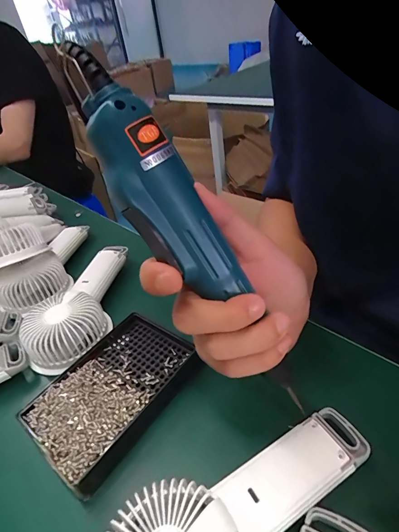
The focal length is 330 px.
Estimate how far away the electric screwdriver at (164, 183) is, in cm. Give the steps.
Edges: (62, 37), (219, 299)
Real size across the view ≈ 16.9 cm
Apparent size = √((219 - 62)² + (299 - 37)²) = 305 px
Distance from the camera = focal length × real size / apparent size = 330 × 16.9 / 305 = 18.3 cm
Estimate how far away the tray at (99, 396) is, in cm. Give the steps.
Edges: (47, 462), (180, 337)
Real size across the view ≈ 16.1 cm
Apparent size = √((180 - 47)² + (462 - 337)²) = 183 px
Distance from the camera = focal length × real size / apparent size = 330 × 16.1 / 183 = 29.0 cm
